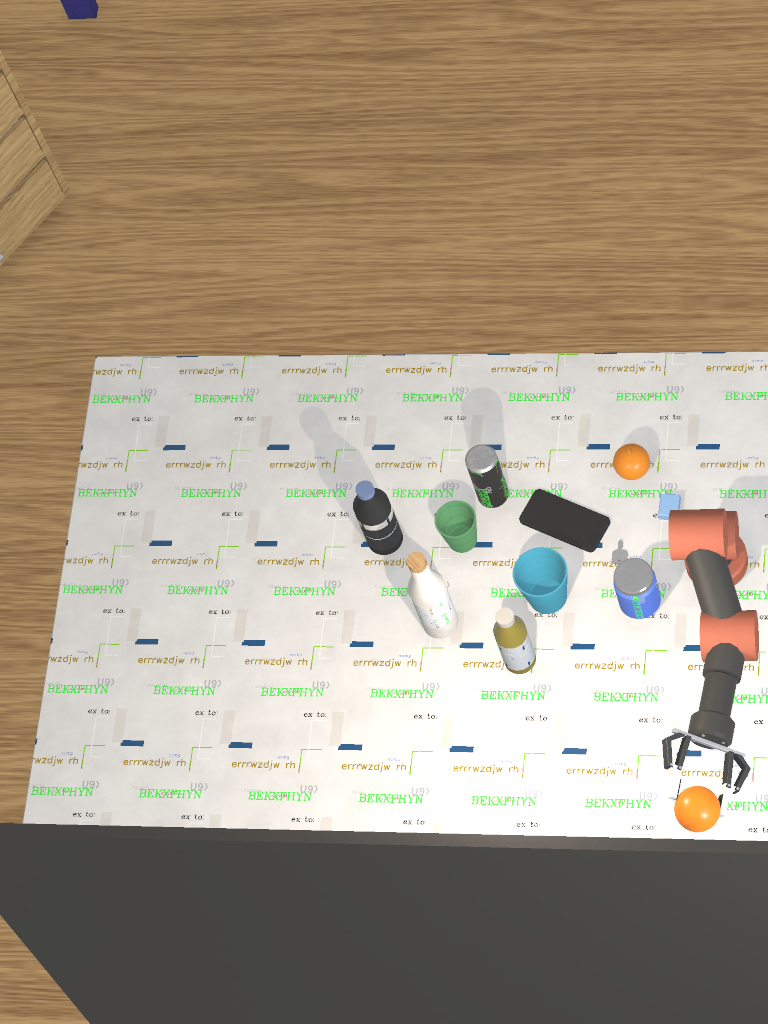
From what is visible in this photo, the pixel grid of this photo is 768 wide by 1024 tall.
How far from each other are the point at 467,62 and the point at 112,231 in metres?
0.805

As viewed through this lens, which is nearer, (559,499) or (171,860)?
(171,860)

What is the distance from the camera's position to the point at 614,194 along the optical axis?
6.546m

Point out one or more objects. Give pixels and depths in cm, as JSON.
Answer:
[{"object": "jar", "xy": [636, 588], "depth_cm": 526.9}, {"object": "bottle", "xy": [513, 642], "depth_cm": 524.5}]

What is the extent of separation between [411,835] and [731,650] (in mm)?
578

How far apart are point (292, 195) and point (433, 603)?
1.627 meters

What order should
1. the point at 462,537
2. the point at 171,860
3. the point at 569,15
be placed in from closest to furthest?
the point at 171,860 → the point at 462,537 → the point at 569,15

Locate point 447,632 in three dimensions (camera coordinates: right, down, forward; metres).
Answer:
(0.104, 0.197, 5.390)

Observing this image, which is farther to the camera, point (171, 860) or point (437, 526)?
point (437, 526)

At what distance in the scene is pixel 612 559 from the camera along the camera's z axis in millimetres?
5407

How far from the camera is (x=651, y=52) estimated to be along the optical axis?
668.5 centimetres

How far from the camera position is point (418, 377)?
5.638 metres

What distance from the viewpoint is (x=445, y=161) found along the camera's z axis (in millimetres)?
6658

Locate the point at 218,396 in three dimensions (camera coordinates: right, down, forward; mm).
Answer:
(-286, -199, 5696)

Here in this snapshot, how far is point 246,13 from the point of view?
692.2cm

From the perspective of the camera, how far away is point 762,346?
6326mm

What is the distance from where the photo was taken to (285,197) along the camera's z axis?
21.949 ft

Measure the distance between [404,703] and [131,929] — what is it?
1.875 ft
